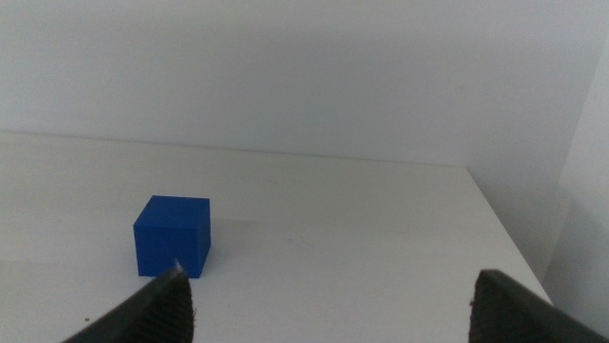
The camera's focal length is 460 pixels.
is the spot at <584, 272> nearer to camera compared to the blue cube @ <172, 235>
(Y/N)
N
Find the real distance, not the image one, between the blue cube @ <172, 235> and the spot at <18, 107>. Give it in cm.
42.3 cm
camera distance: the spot at <456, 214> less than the spot at <178, 203>? (Y/N)
N
Am I right that the spot at <390, 330> is closer to the camera than the spot at <233, 227>, or not? (Y/N)
Y
So is the spot at <18, 107> further from the camera than 37 cm, would you say? (Y/N)
Y
I need the actual distance from the spot at <584, 272> to the spot at <233, 227>, not the on-screen one. Give it in cm.
45.3 cm
What's the 3D distance the spot at <216, 17> to the spot at <456, 214> (cm)?
37.7 cm
